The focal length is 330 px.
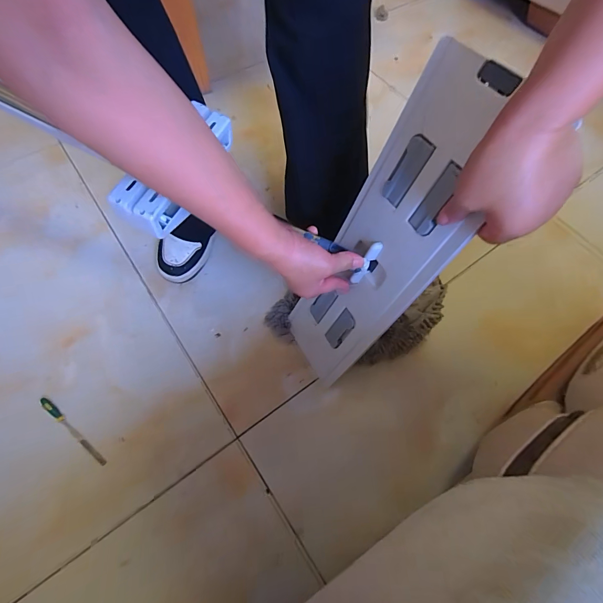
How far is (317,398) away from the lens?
1.853ft

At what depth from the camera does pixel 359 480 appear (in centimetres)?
51.1

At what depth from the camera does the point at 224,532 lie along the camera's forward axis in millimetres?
472

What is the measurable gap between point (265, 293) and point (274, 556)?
16.18 inches

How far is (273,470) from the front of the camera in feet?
1.70

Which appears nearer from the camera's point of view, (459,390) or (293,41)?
(293,41)

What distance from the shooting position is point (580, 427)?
295 mm

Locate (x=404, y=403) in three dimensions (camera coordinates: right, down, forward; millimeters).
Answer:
(173, 172, 559)

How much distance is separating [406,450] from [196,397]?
1.150 feet

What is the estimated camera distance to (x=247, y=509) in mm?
496

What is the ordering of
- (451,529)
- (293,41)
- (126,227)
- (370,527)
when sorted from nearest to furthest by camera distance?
(451,529) → (293,41) → (370,527) → (126,227)

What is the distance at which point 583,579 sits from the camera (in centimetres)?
15.3

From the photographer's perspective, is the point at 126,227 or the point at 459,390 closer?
the point at 459,390

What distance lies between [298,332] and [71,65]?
0.45 m

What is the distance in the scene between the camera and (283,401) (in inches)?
22.09

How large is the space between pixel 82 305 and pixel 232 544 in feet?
1.55

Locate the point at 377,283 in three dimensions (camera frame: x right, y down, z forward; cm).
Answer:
(9.6, -2.3, 41.9)

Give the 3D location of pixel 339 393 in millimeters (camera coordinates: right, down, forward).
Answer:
(64, 157, 568)

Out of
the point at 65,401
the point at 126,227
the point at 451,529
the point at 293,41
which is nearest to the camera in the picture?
the point at 451,529

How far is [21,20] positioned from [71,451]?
1.880 feet

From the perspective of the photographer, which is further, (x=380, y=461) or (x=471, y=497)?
(x=380, y=461)

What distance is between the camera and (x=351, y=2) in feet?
1.17

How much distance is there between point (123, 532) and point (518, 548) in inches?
20.04
